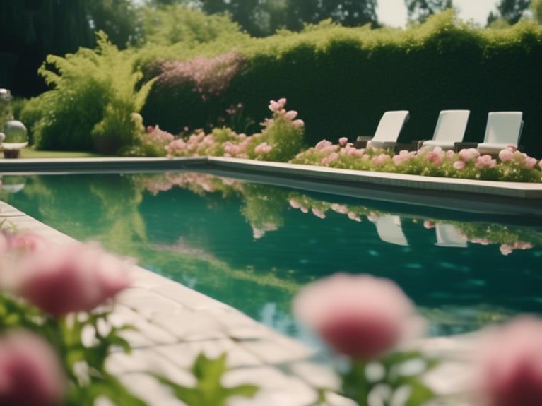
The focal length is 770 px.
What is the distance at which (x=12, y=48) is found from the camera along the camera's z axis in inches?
1004

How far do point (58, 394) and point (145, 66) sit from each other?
19652 millimetres

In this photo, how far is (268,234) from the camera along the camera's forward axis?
25.9 feet

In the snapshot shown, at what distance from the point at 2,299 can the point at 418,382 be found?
0.87 meters

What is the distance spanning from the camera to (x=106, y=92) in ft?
61.3

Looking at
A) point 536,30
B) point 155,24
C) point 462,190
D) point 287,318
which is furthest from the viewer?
point 155,24

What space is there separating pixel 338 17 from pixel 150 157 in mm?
31188

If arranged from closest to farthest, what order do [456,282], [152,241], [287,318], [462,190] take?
[287,318] < [456,282] < [152,241] < [462,190]

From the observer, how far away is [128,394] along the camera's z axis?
129cm

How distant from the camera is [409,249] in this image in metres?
6.92

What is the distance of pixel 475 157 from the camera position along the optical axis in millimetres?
10386

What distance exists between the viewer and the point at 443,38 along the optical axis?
1453 centimetres

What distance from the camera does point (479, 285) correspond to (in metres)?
5.52

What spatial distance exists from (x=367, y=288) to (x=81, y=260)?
44 centimetres

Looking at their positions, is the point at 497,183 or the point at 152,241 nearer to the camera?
the point at 152,241

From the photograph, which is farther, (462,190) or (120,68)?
(120,68)

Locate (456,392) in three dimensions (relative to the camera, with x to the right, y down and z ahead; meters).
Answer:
(0.62, 0.64, 2.57)

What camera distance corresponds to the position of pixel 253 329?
142 inches

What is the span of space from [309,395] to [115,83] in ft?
54.4

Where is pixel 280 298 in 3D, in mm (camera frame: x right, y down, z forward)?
(63, 657, 5269)

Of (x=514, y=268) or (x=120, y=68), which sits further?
(x=120, y=68)

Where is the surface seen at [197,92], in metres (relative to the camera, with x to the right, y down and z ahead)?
(-1.79, -2.70, 18.66)

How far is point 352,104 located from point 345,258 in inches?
381
